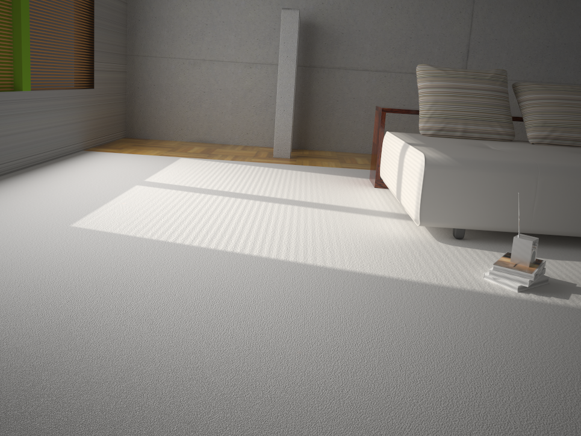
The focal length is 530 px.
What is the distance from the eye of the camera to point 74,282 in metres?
2.30

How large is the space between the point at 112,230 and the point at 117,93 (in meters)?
4.12

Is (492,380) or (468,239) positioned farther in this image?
(468,239)

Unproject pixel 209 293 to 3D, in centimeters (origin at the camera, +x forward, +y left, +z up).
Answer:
(227, 34, -31)

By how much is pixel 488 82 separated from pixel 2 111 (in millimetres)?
3963

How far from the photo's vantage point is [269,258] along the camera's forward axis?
2.75 m

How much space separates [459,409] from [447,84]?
3.36 meters

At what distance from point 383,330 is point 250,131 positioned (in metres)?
5.33

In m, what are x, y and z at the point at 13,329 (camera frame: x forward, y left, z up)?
(1.88, 0.95, -0.38)

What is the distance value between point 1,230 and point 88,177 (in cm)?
155

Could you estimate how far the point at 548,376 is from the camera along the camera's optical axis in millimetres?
1787

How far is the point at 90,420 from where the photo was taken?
144 centimetres

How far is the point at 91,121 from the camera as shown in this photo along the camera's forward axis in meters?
5.94

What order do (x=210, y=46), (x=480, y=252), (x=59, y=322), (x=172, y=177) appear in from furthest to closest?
(x=210, y=46)
(x=172, y=177)
(x=480, y=252)
(x=59, y=322)

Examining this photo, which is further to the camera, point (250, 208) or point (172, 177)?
point (172, 177)

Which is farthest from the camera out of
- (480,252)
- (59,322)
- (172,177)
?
(172,177)

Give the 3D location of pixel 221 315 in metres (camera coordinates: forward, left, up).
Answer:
(2.07, 0.26, -0.37)

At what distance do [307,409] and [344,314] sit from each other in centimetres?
66

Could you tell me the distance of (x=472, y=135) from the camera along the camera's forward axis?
169 inches

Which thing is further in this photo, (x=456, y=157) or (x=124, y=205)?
(x=124, y=205)

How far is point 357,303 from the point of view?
226 centimetres

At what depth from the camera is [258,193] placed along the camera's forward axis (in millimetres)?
4226

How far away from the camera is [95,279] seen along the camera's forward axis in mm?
2337
